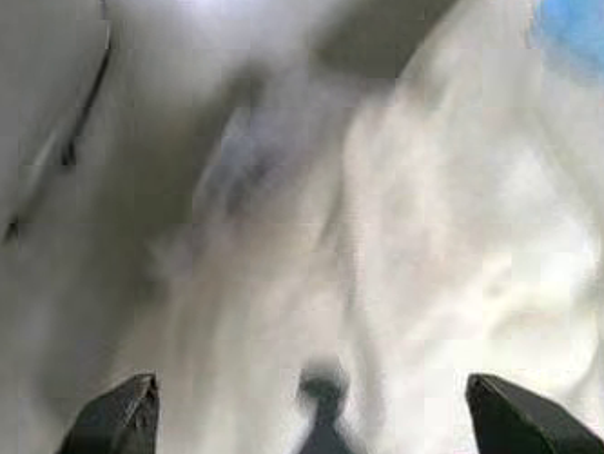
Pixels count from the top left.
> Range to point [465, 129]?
29.1 cm
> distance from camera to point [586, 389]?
23.1 cm
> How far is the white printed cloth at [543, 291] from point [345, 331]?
6.5 cm
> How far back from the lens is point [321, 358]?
25.0 cm
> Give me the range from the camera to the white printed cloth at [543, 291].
24.5 cm
